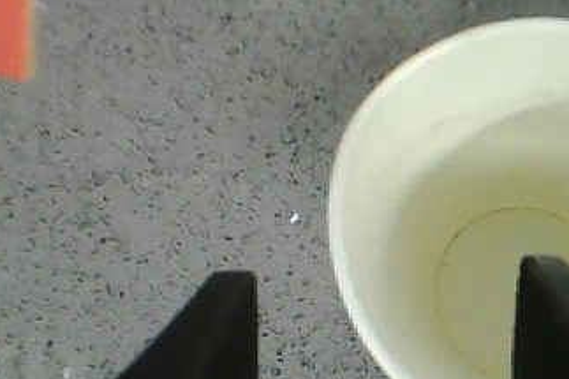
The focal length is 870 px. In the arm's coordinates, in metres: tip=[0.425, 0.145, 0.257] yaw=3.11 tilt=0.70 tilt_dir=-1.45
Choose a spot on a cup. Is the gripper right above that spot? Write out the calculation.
Cup: at (555, 138)
Going straight down, the gripper lands at: (414, 341)
Gap right in the image ≈ 0.034 m
Gap up in the image ≈ 0.053 m
Image right, in the arm's axes = (cos(yaw), sin(yaw)) = (cos(3.11), sin(3.11)) = (-1.000, 0.032)
Image up, in the arm's axes = (-sin(yaw), cos(yaw)) = (-0.032, -1.000)
Move = gap right × image right + gap up × image up = 0.034 × (-1.000, 0.032) + 0.053 × (-0.032, -1.000) = (-0.036, -0.052) m
Goal = tip + move = (0.425, 0.145) + (-0.036, -0.052) = (0.389, 0.093) m
Distance to move = √((-0.036)² + (-0.052)²) = 0.063 m
Lined up (within 0.02 m)? 0.063 ≥ 0.02, so no
